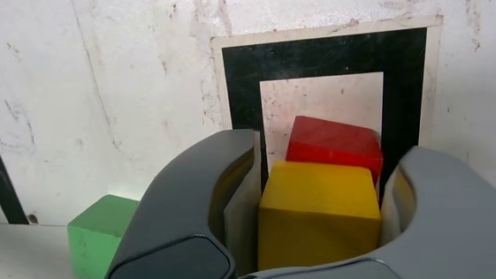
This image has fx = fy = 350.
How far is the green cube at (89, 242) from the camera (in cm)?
21.1
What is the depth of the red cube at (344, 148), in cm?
15.1
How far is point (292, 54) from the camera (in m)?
0.170
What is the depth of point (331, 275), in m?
0.063
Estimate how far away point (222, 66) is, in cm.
18.1
